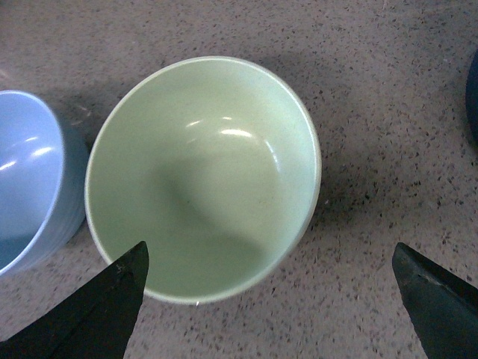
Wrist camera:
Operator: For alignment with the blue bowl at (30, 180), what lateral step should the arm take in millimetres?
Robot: 188 left
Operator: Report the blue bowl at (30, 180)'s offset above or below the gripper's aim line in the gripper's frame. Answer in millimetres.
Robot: 55 down
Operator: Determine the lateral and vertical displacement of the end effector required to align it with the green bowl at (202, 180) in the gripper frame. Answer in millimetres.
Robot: 34 left / 35 down
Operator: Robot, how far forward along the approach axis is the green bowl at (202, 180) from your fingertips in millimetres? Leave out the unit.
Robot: 109
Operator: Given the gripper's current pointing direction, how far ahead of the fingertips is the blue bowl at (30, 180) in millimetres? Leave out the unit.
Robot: 144
